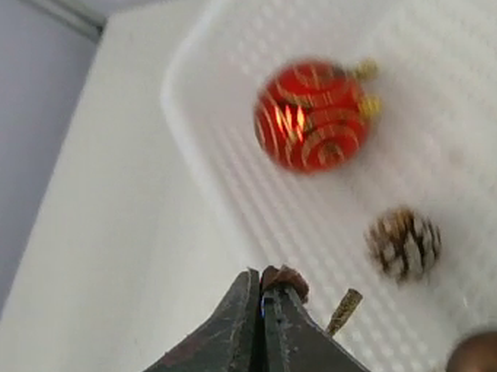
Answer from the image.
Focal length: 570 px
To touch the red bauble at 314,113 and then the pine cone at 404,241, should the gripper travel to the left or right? right
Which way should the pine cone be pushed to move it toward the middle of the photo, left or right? left
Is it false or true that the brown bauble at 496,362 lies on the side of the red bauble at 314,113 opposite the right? false
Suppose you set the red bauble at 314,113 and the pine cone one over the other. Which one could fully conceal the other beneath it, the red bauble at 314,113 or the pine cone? the red bauble
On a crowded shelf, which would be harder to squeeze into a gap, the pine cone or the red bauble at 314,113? the red bauble
